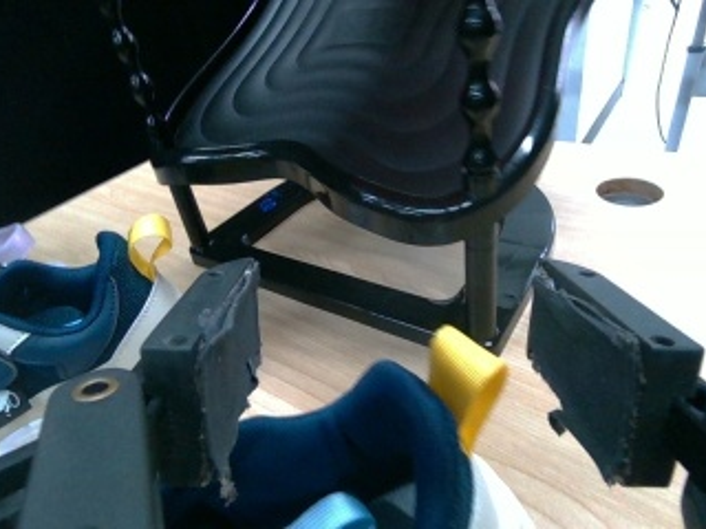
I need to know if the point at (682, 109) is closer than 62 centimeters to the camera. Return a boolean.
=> False
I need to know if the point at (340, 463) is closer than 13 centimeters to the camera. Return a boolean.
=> False
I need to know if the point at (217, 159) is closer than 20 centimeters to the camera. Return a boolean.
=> False
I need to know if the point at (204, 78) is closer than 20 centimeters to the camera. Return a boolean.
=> False
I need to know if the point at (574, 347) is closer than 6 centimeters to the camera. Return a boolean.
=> False
